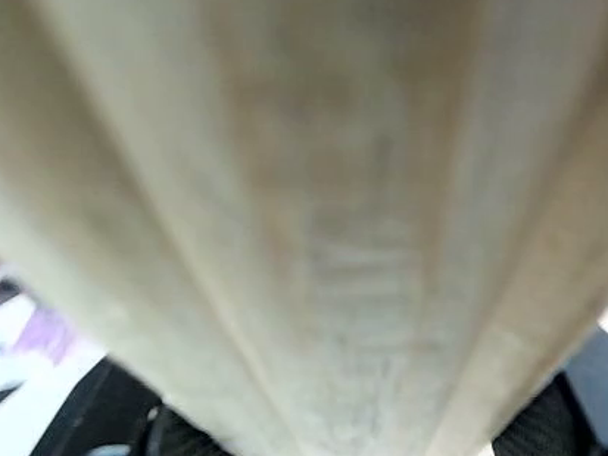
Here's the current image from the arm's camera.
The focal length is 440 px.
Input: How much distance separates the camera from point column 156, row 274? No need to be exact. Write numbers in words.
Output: Two inches
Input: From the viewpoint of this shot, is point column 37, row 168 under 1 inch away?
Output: No
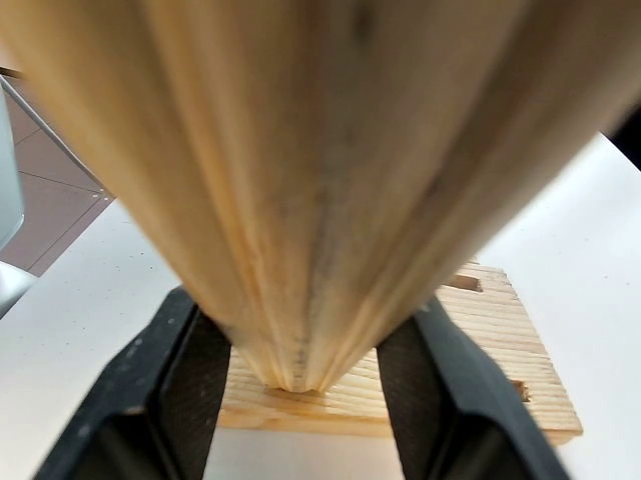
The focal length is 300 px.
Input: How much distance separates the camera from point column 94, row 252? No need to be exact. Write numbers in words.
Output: Nine inches
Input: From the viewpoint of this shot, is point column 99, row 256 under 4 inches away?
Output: No
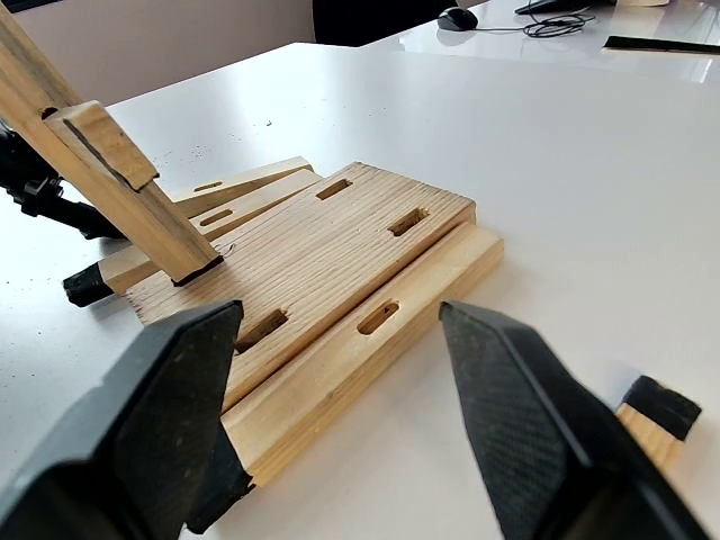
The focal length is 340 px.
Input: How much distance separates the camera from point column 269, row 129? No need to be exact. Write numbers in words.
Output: Nineteen inches
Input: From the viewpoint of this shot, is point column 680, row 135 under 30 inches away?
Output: Yes
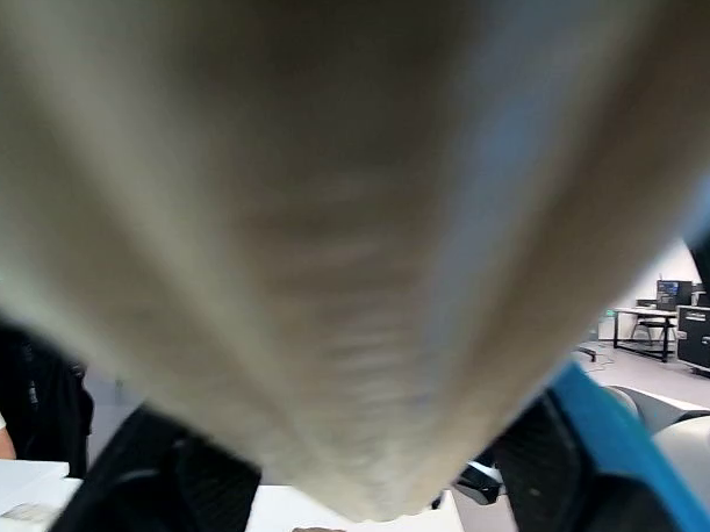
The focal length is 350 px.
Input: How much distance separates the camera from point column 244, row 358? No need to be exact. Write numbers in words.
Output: Two inches
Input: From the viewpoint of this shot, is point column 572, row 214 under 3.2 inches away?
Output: Yes
